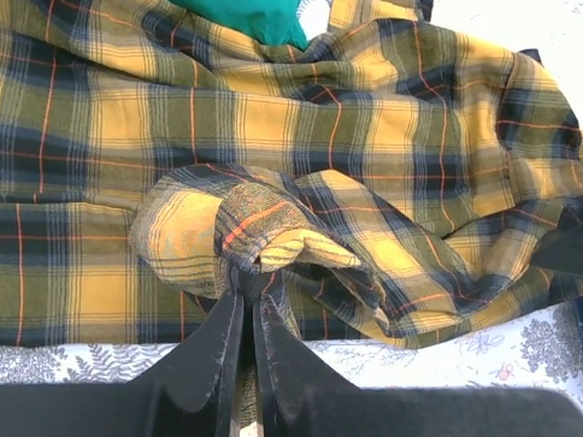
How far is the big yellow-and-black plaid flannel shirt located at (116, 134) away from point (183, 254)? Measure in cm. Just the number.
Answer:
29.9
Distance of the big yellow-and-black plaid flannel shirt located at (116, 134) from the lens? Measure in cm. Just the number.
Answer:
42.6
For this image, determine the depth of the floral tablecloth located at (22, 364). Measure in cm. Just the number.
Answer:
36.5
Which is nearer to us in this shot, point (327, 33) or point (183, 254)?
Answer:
point (183, 254)
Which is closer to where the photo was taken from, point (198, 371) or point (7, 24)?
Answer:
point (198, 371)
